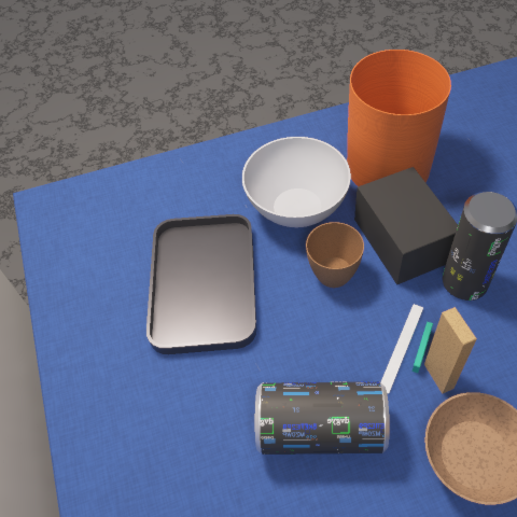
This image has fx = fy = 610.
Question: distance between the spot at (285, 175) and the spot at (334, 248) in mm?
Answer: about 130 mm

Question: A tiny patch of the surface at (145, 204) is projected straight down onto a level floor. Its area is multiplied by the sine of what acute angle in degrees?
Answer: about 90°

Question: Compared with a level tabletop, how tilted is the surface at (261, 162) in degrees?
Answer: about 71°

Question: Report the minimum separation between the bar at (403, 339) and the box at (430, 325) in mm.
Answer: about 10 mm

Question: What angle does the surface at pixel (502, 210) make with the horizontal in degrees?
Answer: about 0°

